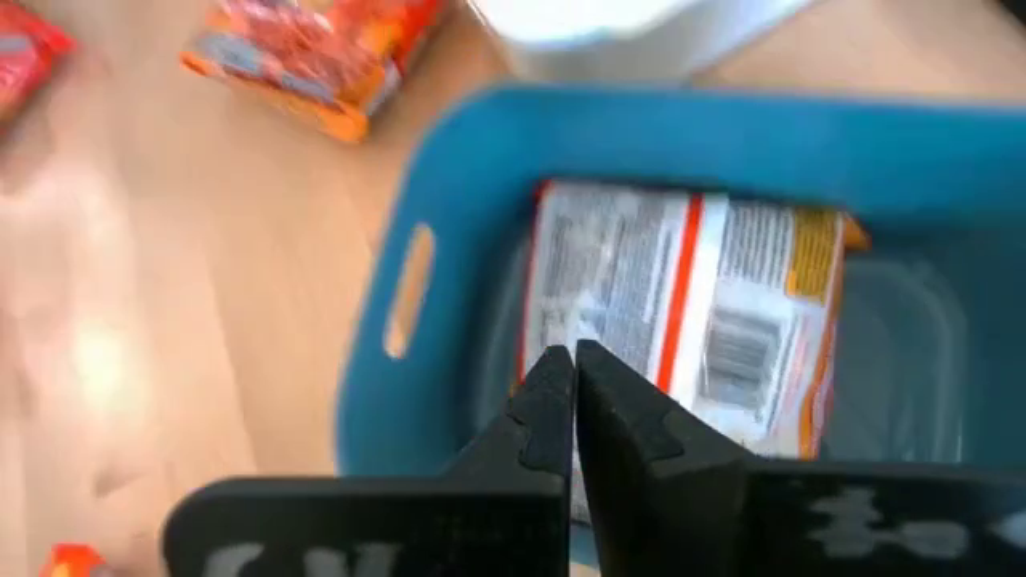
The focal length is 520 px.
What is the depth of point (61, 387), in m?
0.287
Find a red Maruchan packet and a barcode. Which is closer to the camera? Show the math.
Red Maruchan packet: at (34, 40), depth ~ 34.6 cm
Barcode: at (746, 335), depth ~ 16.9 cm
Comparison: 16.9 < 34.6
Closer to the camera: barcode
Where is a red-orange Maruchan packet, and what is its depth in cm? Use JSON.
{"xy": [318, 53], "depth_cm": 25.5}
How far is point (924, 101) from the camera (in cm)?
20.7
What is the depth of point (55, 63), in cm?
36.4
